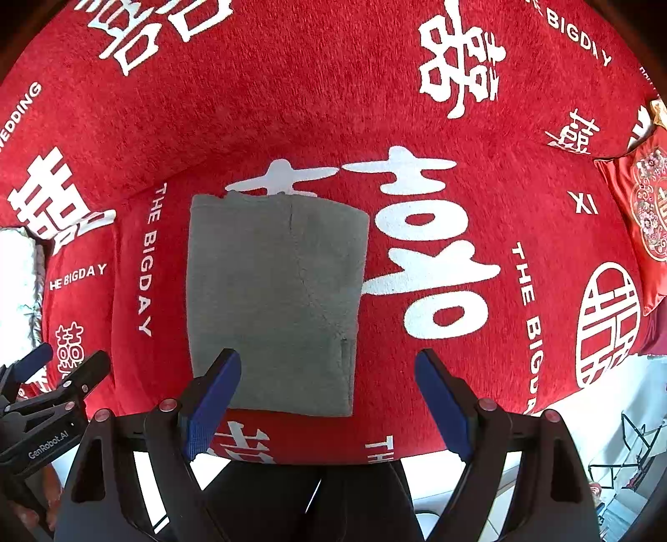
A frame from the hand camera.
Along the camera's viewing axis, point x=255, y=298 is 10.5 in out.
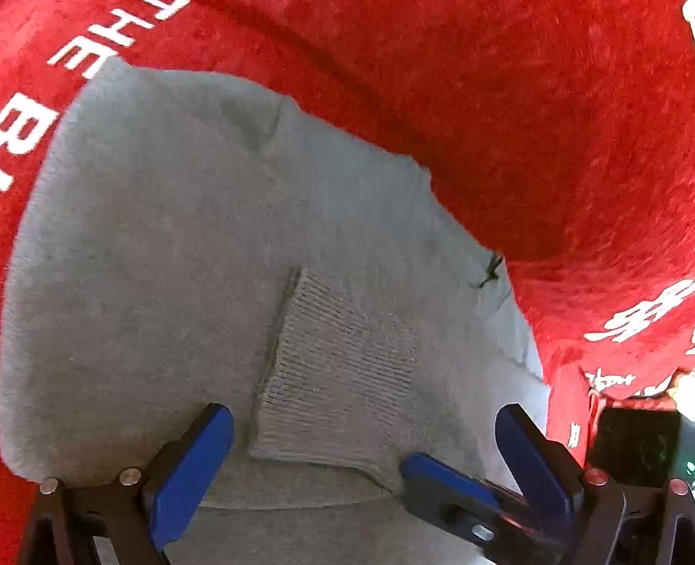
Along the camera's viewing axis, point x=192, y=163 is 4.6 in out.
